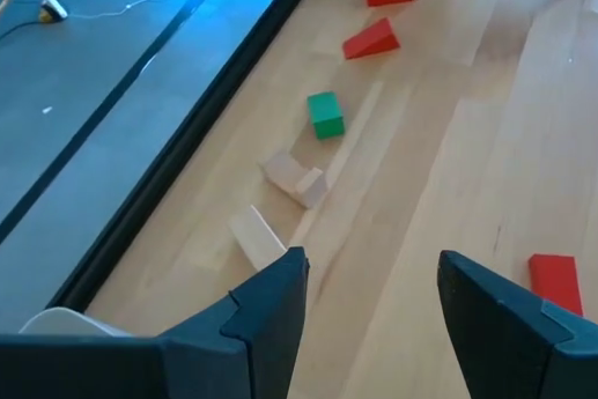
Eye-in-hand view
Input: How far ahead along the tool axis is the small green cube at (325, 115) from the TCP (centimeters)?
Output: About 29.6 centimeters.
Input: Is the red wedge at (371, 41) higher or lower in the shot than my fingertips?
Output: In the shot, the red wedge at (371, 41) appears higher than the fingertips.
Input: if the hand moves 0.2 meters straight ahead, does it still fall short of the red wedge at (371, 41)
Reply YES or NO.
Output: YES.
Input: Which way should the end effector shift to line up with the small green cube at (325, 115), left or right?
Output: Confirmed: left.
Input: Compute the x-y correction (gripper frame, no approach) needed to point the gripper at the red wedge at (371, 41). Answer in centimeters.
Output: It's 2.6 centimeters right and 8.5 centimeters up in the gripper's frame.
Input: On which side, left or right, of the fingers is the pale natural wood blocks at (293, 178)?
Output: Pretty sure it's left.
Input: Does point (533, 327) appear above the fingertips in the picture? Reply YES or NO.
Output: NO.
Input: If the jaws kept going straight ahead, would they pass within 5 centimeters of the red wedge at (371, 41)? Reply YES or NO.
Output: NO.
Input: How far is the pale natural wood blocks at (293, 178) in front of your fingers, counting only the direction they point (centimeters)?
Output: Looks like 25.4 centimeters.
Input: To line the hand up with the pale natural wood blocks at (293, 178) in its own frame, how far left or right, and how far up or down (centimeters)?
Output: You'd move 5.7 centimeters left and 4.7 centimeters down.
